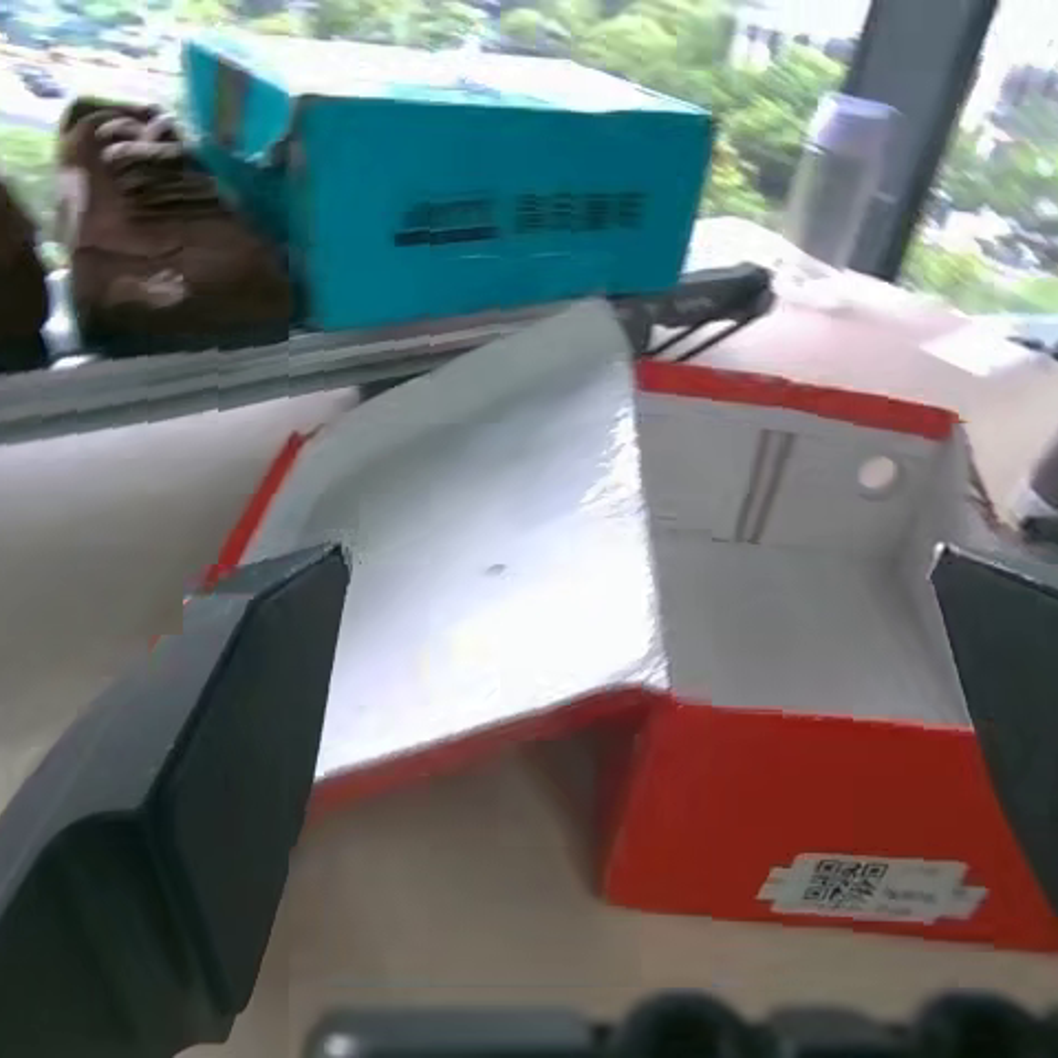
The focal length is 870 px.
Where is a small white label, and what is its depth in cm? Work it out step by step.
Position in the image: (873, 889)
Opposite edges: (764, 883), (984, 894)
Size in pixels = sqrt((984 - 764)^2 + (894 - 883)^2) = 220 px
True size ≈ 6.3 cm
Distance from the camera = focal length * true size / size in pixels = 870 * 6.3 / 220 = 24.9 cm
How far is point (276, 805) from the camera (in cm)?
8.1
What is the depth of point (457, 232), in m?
0.376
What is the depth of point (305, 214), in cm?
34.1
